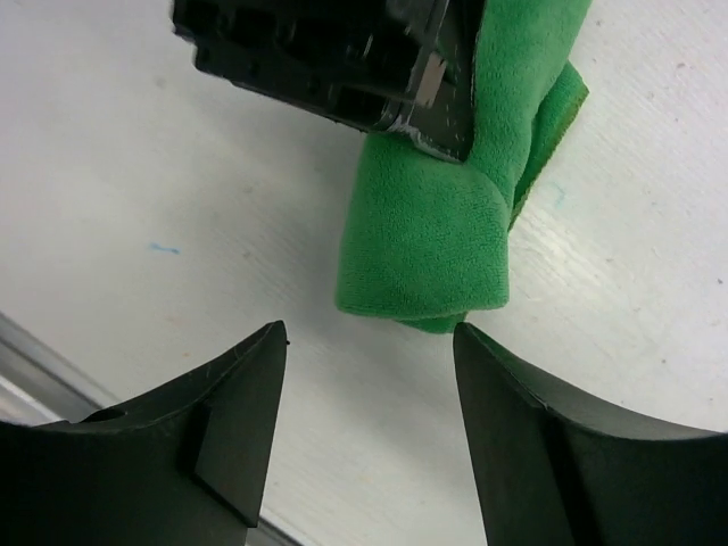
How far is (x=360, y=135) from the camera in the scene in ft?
0.704

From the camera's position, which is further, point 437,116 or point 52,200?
point 52,200

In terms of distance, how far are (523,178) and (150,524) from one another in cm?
18.3

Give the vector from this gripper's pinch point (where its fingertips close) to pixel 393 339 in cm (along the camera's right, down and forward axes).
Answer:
(1.2, 1.3, 8.1)

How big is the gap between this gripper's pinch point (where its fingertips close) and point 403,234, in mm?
37

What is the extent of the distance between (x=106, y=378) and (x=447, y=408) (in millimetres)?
182

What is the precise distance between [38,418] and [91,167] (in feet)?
0.448

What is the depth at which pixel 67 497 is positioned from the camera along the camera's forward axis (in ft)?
0.160

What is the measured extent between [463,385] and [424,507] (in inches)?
5.78

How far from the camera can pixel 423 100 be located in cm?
9.0

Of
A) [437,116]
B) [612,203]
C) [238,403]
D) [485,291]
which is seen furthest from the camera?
[612,203]

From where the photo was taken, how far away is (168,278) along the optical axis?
8.94 inches

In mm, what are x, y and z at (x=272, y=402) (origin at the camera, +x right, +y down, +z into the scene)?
(-29, 36, 130)

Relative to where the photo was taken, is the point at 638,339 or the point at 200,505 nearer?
the point at 200,505

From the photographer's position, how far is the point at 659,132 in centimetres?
21.3

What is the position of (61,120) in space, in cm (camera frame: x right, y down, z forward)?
(-15.2, -7.8, 21.5)

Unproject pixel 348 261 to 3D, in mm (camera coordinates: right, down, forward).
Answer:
(-9, -7, 173)

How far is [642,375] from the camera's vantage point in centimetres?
23.2

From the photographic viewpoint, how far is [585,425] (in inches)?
2.55

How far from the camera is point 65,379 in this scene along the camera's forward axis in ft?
0.775

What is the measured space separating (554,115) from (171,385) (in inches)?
6.97

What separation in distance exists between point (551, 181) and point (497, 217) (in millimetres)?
72

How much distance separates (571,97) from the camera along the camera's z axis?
0.611ft

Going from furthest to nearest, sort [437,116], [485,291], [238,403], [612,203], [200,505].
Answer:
[612,203] → [485,291] → [437,116] → [238,403] → [200,505]

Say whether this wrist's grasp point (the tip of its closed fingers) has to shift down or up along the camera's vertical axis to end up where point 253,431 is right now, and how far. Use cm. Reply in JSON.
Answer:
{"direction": "down", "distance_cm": 1.9}

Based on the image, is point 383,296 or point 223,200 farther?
point 223,200

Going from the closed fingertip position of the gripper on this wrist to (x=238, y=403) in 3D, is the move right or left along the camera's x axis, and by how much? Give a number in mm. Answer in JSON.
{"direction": "left", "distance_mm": 28}
